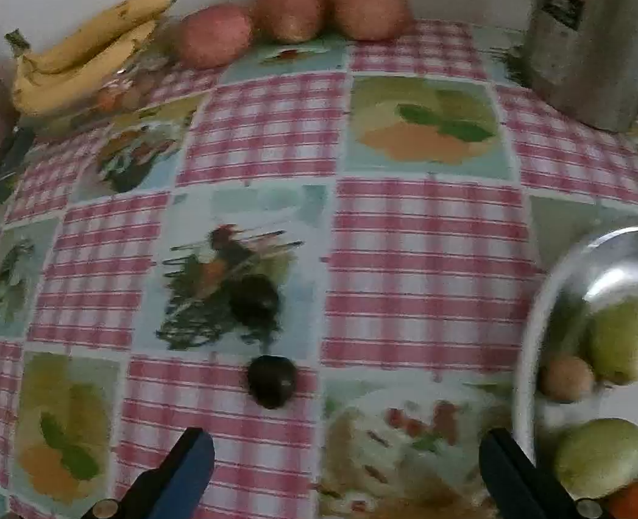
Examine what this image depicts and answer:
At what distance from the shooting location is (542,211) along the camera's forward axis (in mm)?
211

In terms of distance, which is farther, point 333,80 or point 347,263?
point 333,80

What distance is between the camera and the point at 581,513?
5.2cm

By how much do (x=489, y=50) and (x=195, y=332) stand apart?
36.2cm

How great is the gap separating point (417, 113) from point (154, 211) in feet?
0.676

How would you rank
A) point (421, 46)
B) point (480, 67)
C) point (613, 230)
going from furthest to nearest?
point (421, 46)
point (480, 67)
point (613, 230)

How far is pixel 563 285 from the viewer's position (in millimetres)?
158

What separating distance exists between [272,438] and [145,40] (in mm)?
393

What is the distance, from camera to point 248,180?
254mm

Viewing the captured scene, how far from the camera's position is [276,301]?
0.640ft

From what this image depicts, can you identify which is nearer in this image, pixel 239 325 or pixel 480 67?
pixel 239 325

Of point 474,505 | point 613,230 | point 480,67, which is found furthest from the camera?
point 480,67

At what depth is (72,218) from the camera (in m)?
0.280

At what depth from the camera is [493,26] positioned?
0.330 metres

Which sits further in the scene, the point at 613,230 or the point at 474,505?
the point at 613,230

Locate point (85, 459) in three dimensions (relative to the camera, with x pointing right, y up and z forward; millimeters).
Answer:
(-156, -119, 182)

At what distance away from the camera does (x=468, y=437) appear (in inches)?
6.24

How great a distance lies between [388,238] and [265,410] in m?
0.118

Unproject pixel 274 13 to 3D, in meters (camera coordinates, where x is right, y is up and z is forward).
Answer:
(-0.047, 0.246, 0.310)

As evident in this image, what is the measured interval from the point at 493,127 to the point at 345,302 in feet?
0.578

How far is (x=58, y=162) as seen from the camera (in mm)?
328

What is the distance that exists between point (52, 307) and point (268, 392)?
0.673 feet

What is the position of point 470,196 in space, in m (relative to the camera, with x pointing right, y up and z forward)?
(0.094, 0.043, 0.222)
